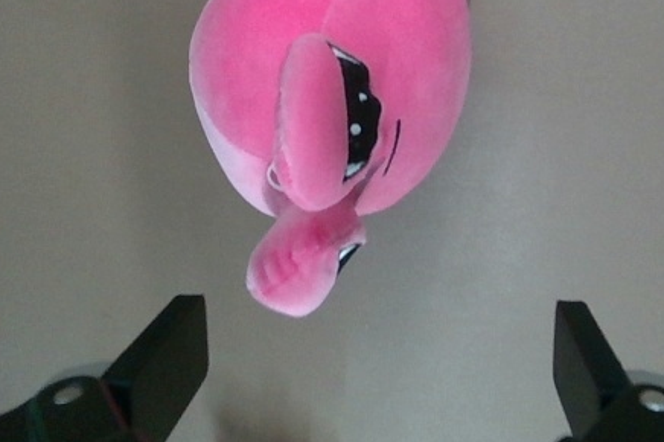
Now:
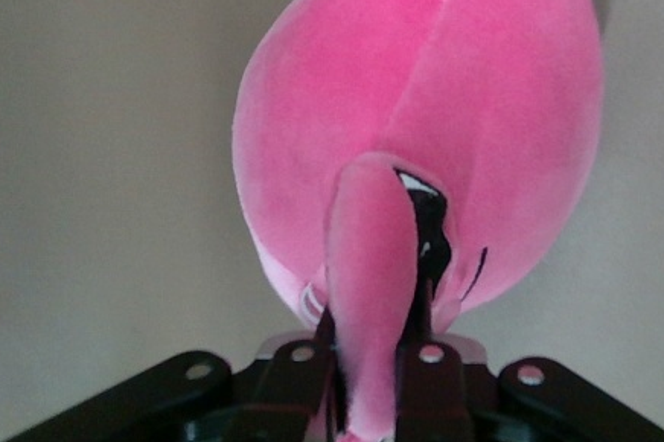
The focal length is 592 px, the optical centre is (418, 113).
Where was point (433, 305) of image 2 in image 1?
on the gripper
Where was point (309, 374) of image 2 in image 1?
on the gripper
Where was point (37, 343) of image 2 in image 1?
[7, 347]
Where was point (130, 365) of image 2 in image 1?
[103, 348]
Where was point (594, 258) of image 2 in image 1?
[494, 172]
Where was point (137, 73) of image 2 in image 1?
[85, 71]
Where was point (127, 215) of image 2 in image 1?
[87, 204]
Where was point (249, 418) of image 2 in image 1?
on the gripper
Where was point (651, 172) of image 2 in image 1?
[526, 94]
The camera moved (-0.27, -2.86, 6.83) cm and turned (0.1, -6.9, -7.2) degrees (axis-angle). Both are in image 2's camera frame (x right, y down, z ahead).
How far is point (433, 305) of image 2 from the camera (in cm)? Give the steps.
Match in image 1: it moves with the camera, so can't triangulate
Depth ≈ 14.6 cm
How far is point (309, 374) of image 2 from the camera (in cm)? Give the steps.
Match in image 1: it moves with the camera, so can't triangulate
Depth ≈ 11.4 cm
